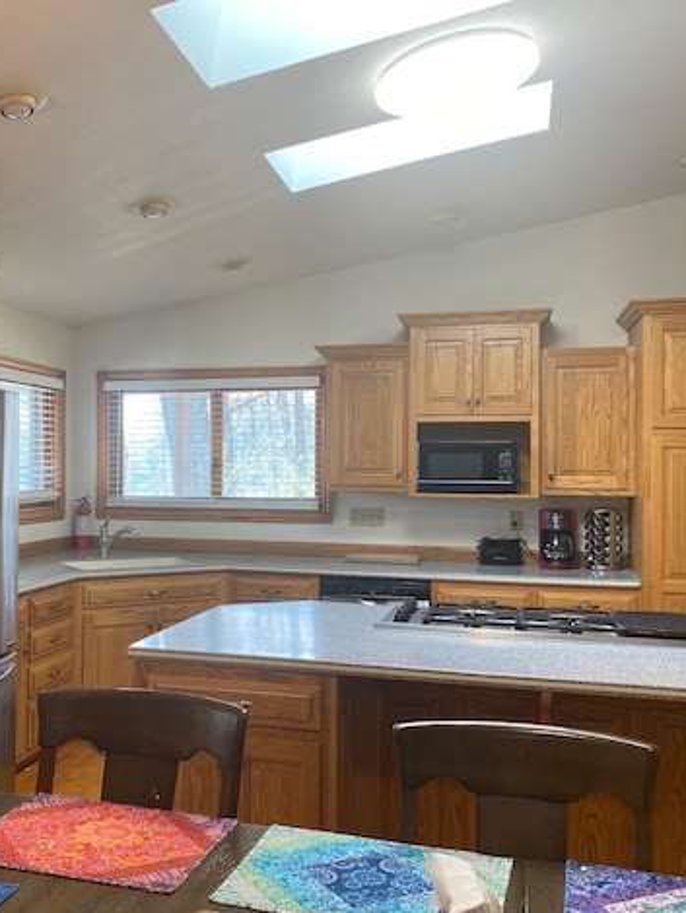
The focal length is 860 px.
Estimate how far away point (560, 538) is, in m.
4.33
